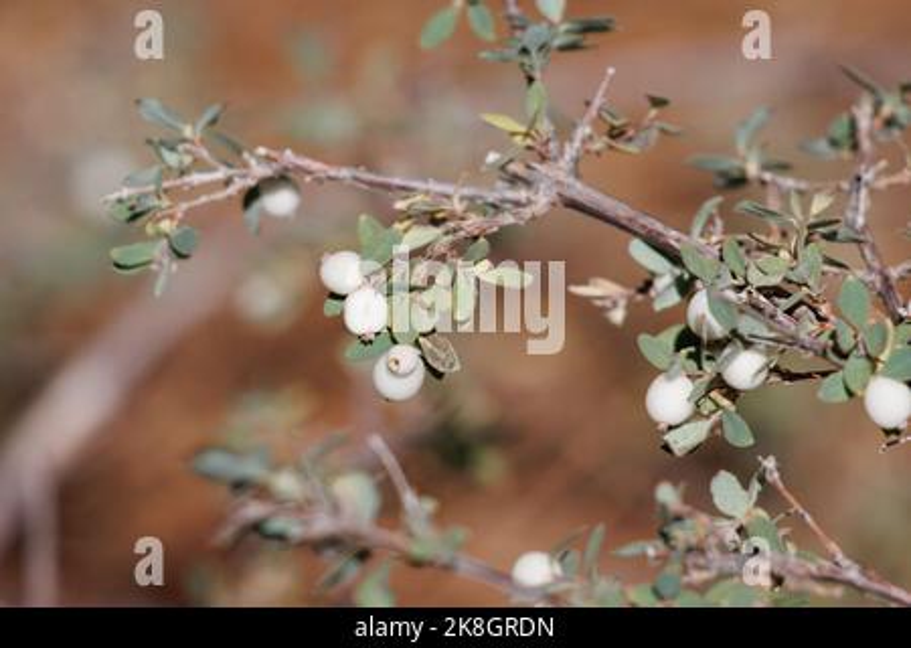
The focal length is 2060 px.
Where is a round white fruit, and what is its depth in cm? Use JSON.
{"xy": [399, 373], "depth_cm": 29.9}
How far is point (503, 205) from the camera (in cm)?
31.1
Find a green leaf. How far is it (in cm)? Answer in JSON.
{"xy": [762, 213], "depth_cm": 30.1}
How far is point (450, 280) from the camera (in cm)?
29.5
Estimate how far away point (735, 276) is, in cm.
29.5
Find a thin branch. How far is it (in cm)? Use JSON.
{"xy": [804, 513], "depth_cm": 29.8}
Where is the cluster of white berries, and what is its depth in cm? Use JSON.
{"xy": [371, 322], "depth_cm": 29.2}
